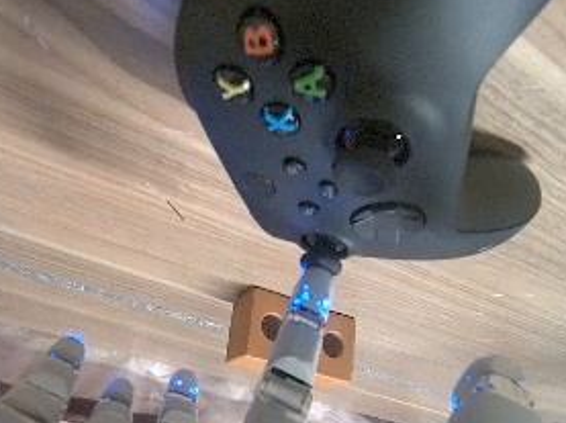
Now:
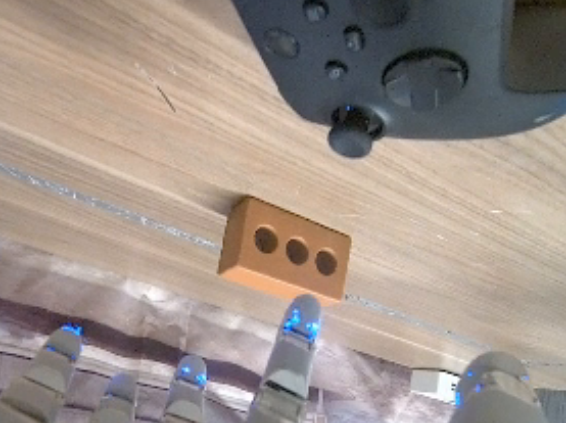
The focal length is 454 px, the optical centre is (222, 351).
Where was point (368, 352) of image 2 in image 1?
[376, 415]
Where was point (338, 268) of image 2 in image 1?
[344, 350]
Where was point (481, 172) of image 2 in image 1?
[481, 264]
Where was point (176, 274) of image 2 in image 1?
[181, 352]
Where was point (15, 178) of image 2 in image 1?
[24, 275]
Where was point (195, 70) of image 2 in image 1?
[203, 187]
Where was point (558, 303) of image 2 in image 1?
[564, 370]
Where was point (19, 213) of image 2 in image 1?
[26, 303]
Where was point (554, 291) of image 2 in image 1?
[560, 360]
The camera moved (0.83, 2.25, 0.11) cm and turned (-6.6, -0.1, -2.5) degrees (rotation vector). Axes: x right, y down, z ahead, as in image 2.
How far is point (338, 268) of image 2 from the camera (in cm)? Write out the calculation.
In image 1: (344, 350)
Lens distortion: small, but non-square pixels can throw off triangulation
Estimated depth ≈ 37.0 cm
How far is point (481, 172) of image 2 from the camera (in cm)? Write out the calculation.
In image 1: (481, 264)
Lens distortion: small, but non-square pixels can throw off triangulation
Estimated depth ≈ 25.5 cm
